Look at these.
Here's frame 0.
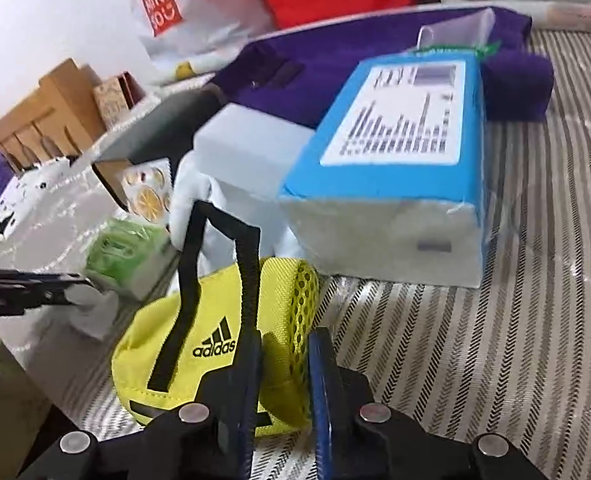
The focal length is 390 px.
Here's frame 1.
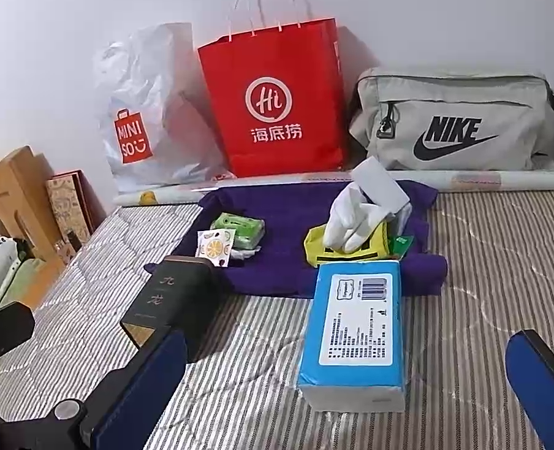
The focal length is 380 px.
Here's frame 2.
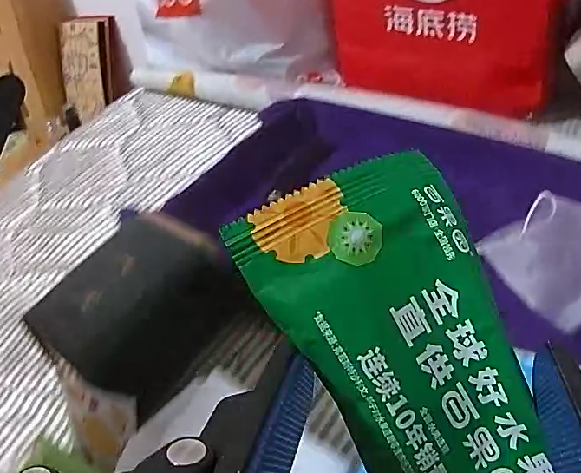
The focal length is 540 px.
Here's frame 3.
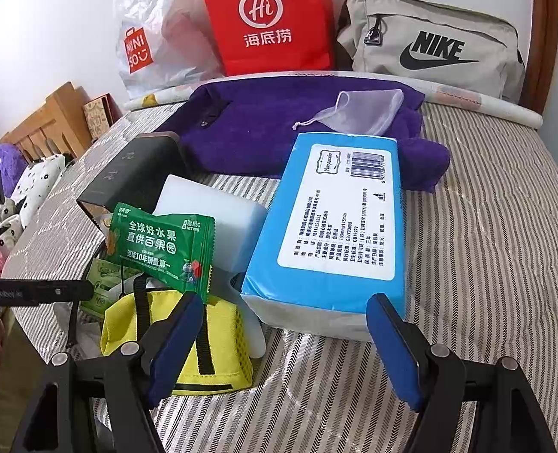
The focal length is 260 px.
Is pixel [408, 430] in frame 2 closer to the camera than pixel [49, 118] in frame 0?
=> yes
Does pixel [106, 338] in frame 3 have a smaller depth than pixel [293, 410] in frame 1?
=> yes
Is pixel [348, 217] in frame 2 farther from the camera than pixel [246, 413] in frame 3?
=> no
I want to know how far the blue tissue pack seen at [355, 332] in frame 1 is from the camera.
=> 33.0 cm
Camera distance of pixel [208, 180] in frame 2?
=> 42.6 cm
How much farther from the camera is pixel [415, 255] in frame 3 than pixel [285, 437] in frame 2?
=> 9.9 cm
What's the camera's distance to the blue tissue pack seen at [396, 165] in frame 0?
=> 15.7 cm
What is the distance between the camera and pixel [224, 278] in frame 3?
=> 17.3 cm
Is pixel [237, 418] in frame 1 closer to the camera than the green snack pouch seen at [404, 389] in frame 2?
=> no
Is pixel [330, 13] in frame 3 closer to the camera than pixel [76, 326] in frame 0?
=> no
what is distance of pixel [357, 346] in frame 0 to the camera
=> 17.4 cm
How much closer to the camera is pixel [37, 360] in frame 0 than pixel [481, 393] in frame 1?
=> 5.0 cm
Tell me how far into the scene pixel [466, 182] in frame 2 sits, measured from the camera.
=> 41.4 cm
